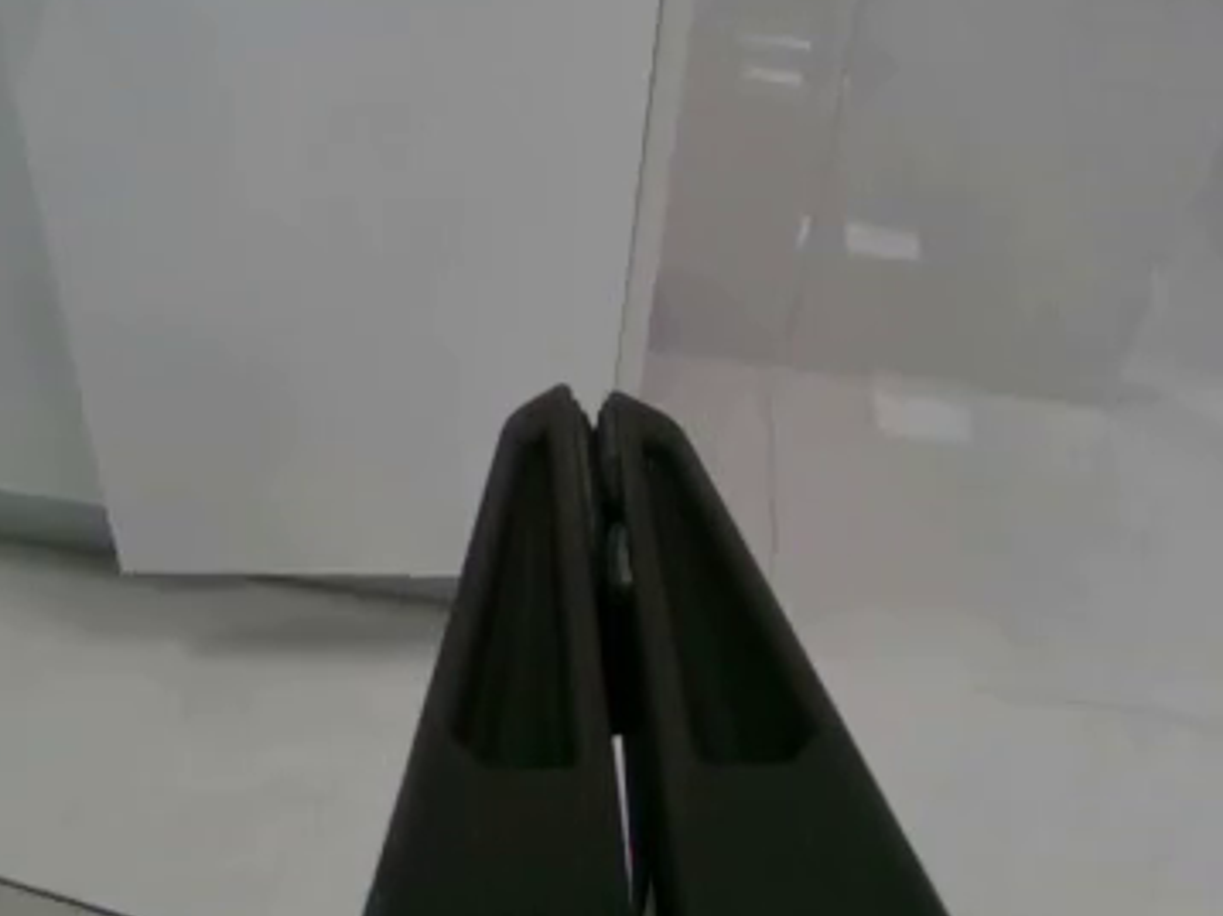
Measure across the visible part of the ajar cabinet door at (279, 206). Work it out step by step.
Actual size ≈ 42.8 cm
Edges: (41, 203), (628, 211)
Size in pixels = √((628 − 41)² + (211 − 203)²) = 587 px
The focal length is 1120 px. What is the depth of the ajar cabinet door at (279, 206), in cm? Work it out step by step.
Distance = focal length × actual size ÷ size in pixels = 1120 × 42.8 ÷ 587 = 81.7 cm
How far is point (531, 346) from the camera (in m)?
0.803
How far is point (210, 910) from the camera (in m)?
0.791
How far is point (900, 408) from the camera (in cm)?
128.4
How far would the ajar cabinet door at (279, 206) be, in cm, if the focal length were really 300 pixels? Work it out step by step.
Distance = focal length × actual size ÷ size in pixels = 300 × 42.8 ÷ 587 = 21.9 cm
